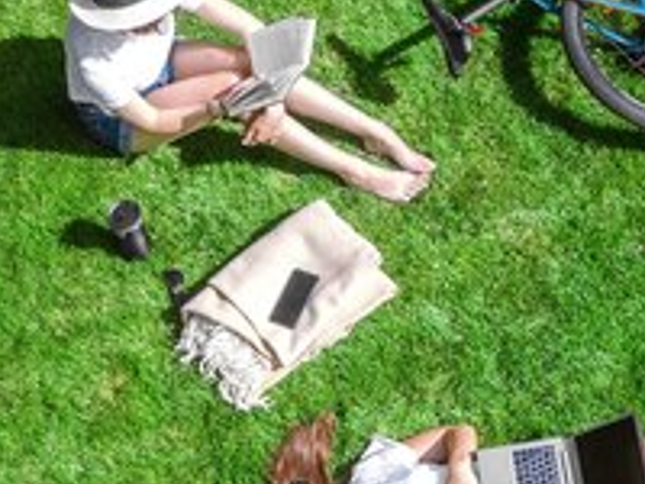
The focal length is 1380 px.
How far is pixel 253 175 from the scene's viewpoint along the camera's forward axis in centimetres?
702

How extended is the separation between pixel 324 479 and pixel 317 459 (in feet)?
0.27

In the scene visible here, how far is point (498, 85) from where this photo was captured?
23.3 ft

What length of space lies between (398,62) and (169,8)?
1.46 m

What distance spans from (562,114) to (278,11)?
159 cm

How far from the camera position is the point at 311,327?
256 inches

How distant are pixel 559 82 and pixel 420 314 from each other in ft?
4.73

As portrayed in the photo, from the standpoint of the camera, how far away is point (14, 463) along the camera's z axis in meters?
6.63

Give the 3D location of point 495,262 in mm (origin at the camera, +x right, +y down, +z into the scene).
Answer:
(837, 104, 6738)

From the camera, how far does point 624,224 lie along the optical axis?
6737 millimetres

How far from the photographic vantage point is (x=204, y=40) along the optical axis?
7212 millimetres

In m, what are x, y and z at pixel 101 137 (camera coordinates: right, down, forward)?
(-1.03, -0.51, 6.94)

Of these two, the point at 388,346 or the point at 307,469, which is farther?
the point at 388,346

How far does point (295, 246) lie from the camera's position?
6.69 m

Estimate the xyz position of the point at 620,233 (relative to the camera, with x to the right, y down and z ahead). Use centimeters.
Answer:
(146, -4, 671)

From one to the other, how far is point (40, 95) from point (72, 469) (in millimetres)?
1919

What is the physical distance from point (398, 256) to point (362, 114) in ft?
2.39

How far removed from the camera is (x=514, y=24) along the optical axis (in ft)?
23.7

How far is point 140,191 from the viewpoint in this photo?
702 centimetres

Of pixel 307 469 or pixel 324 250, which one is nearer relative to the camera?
pixel 307 469
